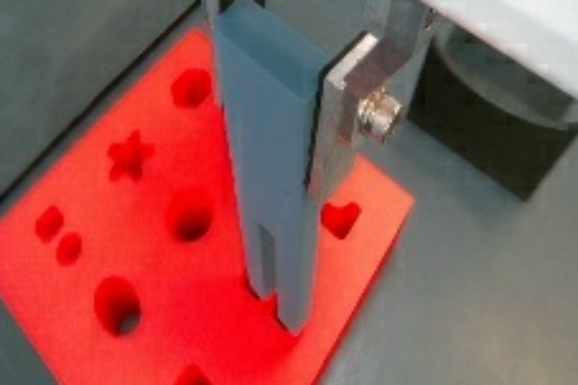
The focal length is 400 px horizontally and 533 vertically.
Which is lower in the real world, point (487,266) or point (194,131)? Point (487,266).
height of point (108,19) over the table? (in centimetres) Approx. 3.6 centimetres.
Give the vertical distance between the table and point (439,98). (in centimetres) Approx. 3.4 centimetres.
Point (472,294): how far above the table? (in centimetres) Approx. 0.0 centimetres.
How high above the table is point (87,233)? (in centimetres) Approx. 4.9 centimetres.
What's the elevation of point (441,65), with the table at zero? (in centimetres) Approx. 5.9 centimetres.
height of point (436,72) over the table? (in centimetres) Approx. 5.1 centimetres.
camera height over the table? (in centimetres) Approx. 29.6 centimetres.
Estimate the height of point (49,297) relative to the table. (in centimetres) Approx. 4.9 centimetres.
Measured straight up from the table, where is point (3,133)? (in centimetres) Approx. 2.9 centimetres.
